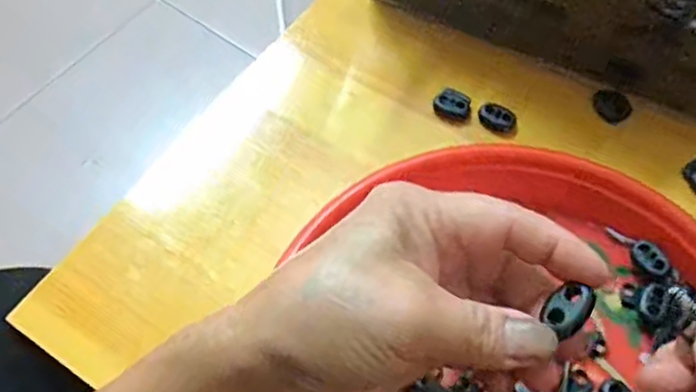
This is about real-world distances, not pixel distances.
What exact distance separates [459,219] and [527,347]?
0.159 feet

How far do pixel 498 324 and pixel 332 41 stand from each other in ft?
0.86

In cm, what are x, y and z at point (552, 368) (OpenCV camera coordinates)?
(7.1, 6.0, 22.5)

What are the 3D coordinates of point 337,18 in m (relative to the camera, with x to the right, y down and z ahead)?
(-0.007, -0.116, 0.427)

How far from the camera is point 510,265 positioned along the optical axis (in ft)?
0.80

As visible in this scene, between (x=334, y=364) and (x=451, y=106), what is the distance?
20.3 centimetres

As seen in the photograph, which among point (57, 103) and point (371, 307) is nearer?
point (371, 307)

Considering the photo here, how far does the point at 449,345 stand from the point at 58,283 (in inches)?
8.56

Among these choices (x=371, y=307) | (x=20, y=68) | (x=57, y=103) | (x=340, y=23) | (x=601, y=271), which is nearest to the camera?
(x=371, y=307)

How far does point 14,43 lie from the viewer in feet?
6.01

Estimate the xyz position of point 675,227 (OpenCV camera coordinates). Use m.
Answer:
(0.157, 0.015, 0.312)

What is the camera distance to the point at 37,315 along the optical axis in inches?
12.78

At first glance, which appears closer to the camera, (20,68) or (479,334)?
(479,334)

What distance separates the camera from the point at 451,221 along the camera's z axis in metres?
0.23

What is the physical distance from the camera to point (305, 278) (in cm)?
21.6

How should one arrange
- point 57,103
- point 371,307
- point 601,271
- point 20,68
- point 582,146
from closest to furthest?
point 371,307
point 601,271
point 582,146
point 57,103
point 20,68

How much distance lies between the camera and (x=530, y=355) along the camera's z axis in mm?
219

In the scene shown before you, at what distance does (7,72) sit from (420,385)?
1.89 m

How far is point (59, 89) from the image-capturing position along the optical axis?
111.1 cm

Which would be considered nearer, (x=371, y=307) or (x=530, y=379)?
(x=371, y=307)

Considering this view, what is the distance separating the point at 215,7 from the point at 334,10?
3.101ft

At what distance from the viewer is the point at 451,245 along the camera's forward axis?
227 millimetres

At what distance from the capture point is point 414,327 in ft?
0.66
